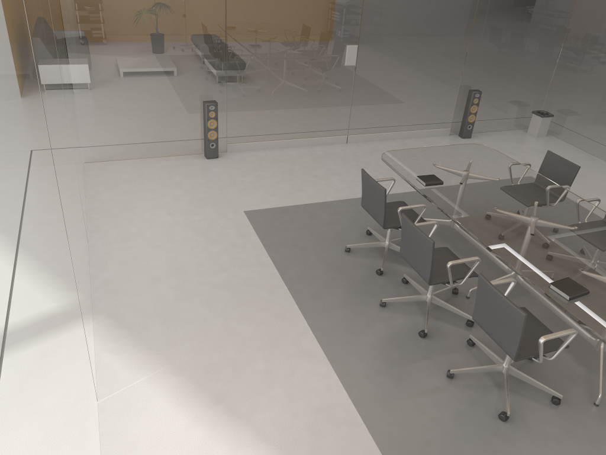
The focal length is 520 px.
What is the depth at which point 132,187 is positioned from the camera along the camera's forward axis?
574 centimetres

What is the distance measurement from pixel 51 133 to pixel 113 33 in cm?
358

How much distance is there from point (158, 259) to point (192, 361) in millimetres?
1300

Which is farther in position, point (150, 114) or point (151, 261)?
point (150, 114)

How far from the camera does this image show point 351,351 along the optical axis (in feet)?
12.4

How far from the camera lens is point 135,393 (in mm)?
3312

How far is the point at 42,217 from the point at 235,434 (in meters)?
1.89

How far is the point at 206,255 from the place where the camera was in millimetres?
4704

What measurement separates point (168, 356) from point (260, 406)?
767mm

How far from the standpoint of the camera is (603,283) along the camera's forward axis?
3.45 m

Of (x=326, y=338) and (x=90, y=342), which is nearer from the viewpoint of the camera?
(x=90, y=342)

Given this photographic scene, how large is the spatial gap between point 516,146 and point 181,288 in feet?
18.6

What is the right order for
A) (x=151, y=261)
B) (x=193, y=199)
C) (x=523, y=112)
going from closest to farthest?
(x=151, y=261), (x=193, y=199), (x=523, y=112)

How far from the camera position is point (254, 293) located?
4272mm

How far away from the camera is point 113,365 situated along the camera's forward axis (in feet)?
11.5

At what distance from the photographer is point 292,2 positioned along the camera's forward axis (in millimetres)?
6126

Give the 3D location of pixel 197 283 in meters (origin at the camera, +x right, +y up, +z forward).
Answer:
(-0.87, -0.46, 4.33)

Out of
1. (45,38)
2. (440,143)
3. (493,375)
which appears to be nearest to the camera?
(45,38)

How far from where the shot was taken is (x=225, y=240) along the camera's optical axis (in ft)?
16.2

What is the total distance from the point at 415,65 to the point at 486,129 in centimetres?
181

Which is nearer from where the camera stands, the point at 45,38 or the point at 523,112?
the point at 45,38

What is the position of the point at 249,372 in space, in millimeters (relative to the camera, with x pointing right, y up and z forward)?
(-360, -973, 3529)

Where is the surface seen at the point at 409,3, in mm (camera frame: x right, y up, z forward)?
(1346, 2837, 6648)
